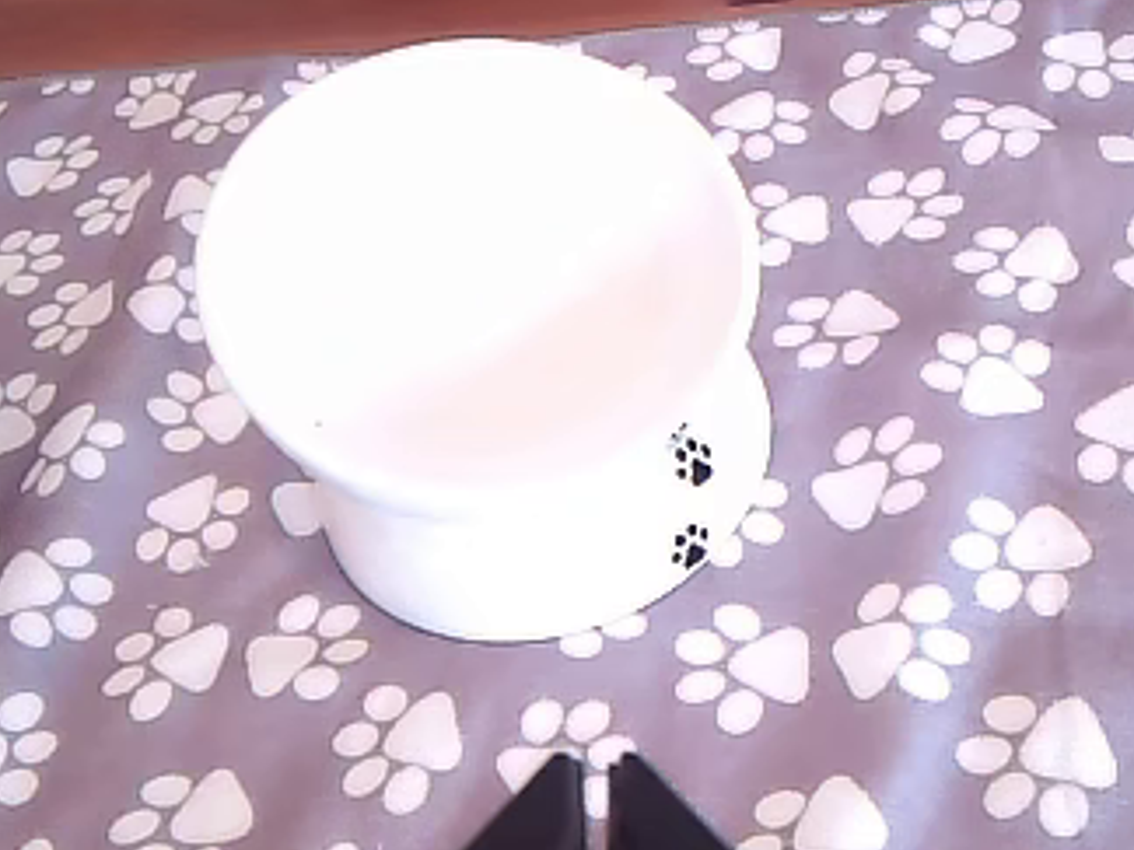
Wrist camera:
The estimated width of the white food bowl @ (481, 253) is 124 mm.
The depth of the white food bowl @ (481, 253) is 401 mm.
